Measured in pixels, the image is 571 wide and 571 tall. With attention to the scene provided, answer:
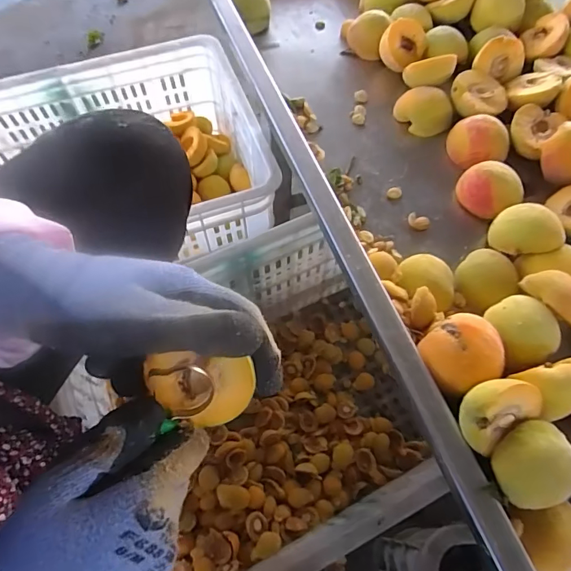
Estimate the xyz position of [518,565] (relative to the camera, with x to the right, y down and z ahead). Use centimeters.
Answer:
(14.0, 16.8, 26.7)

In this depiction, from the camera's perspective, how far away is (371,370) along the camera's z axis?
0.77 meters

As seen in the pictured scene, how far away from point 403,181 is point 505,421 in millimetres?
261

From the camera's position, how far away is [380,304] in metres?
0.34

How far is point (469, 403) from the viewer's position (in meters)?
0.30

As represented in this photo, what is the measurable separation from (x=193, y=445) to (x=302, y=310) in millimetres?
609

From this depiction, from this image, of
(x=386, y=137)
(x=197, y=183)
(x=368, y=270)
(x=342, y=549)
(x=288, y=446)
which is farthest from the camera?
(x=197, y=183)

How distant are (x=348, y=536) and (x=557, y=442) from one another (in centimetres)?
24.1

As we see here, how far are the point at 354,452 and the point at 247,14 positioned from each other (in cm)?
63.0

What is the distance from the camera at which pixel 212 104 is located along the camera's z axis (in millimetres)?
897

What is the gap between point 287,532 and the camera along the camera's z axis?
1.956 ft

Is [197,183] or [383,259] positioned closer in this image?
[383,259]

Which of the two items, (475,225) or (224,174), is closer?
(475,225)

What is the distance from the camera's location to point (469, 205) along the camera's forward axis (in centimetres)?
43.2

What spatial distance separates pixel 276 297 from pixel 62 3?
1215 mm

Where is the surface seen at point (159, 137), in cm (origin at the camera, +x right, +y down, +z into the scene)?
(-10.8, -12.7, 38.0)

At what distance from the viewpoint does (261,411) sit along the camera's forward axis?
682 millimetres

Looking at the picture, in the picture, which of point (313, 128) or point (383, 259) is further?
point (313, 128)

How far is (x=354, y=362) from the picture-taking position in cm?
77.9

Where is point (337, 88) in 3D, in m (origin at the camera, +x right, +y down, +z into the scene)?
(0.063, -0.239, 0.541)

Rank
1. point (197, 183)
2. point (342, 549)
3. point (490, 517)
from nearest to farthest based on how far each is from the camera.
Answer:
point (490, 517) < point (342, 549) < point (197, 183)

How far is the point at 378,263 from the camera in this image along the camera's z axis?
0.39 m

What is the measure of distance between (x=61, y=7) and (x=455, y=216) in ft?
4.66
